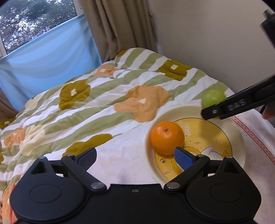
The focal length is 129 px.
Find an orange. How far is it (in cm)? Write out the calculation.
Position in the image: (167, 138)
Edge pixels: (154, 149), (179, 126)
Span in pixels = √((179 - 154)² + (149 - 126)²) = 34 px
Real span ≈ 5.9 cm
Distance from the camera = focal length × real span / span in pixels = 129 × 5.9 / 34 = 22.4 cm
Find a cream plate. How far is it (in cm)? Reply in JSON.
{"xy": [238, 138], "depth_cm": 19.1}
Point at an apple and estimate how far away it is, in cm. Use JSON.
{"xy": [213, 99], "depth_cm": 17.4}
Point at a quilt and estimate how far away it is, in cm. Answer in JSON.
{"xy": [103, 96], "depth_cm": 68.6}
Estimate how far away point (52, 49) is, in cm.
92.4
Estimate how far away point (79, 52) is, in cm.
108.9
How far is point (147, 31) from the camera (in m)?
1.092
